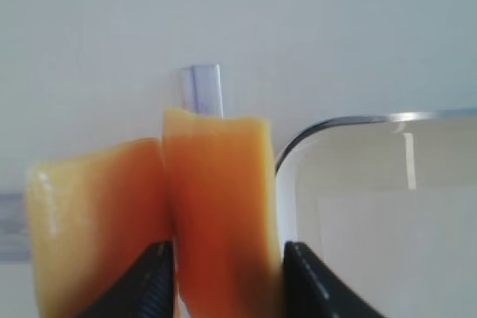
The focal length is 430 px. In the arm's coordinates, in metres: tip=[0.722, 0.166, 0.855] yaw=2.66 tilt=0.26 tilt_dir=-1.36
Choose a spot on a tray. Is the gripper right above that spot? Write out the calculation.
Tray: at (398, 231)
Spot straight below the gripper: (251, 197)
Error right in the image ~ 0.063 m
Error up in the image ~ -0.012 m
Image right, in the arm's axes = (cos(yaw), sin(yaw)) = (cos(2.66), sin(2.66)) = (-0.886, 0.463)
Image up, in the arm's axes = (-sin(yaw), cos(yaw)) = (-0.463, -0.886)
Move = error right * image right + error up * image up = 0.063 * (-0.886, 0.463) + (-0.012) * (-0.463, -0.886) = (-0.050, 0.040) m
Target = tip + move = (0.722, 0.166) + (-0.050, 0.040) = (0.672, 0.206) m
Distance to move = sqrt((-0.050)**2 + 0.040**2) = 0.064 m
Lined up (within 0.02 m)? 0.064 >= 0.02, so no
